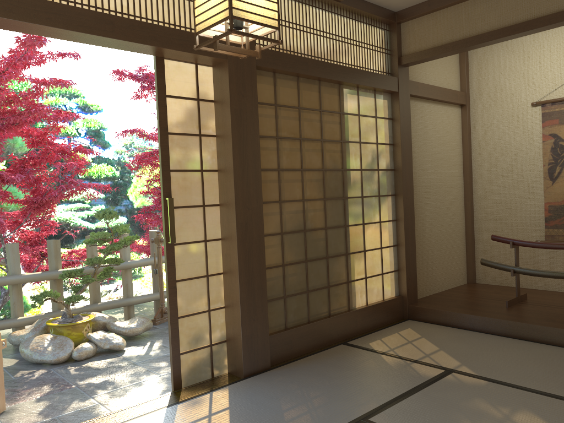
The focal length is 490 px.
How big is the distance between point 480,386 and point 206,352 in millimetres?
1836

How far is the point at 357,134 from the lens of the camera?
4.46 m

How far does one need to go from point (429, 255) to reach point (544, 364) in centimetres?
193

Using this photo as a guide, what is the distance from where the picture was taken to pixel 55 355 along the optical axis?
4.25 metres

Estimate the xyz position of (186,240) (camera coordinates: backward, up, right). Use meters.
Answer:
(-3.38, -0.20, -0.66)

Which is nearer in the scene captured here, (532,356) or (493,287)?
(532,356)

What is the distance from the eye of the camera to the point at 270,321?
373 centimetres

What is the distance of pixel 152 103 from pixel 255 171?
22.1ft

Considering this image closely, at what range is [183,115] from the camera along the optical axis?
337cm

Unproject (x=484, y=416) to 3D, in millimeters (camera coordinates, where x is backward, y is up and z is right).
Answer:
(-2687, -1129, 1117)

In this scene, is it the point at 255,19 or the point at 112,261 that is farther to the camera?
the point at 112,261

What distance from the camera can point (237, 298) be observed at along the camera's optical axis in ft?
11.3

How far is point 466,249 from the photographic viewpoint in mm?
5757

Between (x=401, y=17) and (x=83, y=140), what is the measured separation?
6431 mm

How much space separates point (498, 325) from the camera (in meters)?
4.17

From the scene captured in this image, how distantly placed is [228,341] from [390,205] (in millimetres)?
2163

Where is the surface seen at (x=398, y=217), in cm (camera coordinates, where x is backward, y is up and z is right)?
(-483, -6, 115)

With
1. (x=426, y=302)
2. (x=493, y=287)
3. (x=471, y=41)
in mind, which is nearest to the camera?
(x=471, y=41)

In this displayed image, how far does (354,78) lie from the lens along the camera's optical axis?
4.30 metres

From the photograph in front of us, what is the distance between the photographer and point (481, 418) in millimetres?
2671

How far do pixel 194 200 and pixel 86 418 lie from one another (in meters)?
1.58

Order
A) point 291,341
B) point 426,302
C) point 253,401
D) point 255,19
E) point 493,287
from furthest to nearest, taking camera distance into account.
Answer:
1. point 493,287
2. point 426,302
3. point 291,341
4. point 253,401
5. point 255,19

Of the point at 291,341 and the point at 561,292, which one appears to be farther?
the point at 561,292
